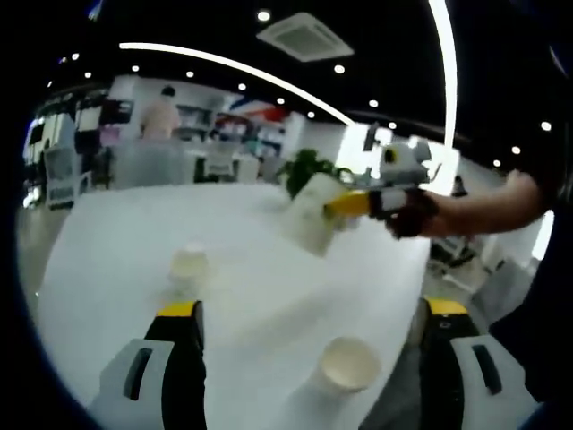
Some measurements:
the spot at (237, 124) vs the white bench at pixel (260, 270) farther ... the spot at (237, 124)
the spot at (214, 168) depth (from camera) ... 2.6 m
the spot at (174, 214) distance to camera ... 0.6 m
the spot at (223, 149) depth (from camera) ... 2.6 m
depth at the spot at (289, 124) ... 6.0 m
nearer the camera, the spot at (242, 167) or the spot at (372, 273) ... the spot at (372, 273)
